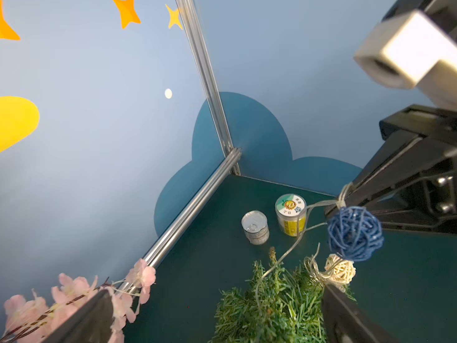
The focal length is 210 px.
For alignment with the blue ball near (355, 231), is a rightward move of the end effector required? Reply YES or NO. YES
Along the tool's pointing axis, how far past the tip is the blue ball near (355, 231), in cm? 4.1 cm
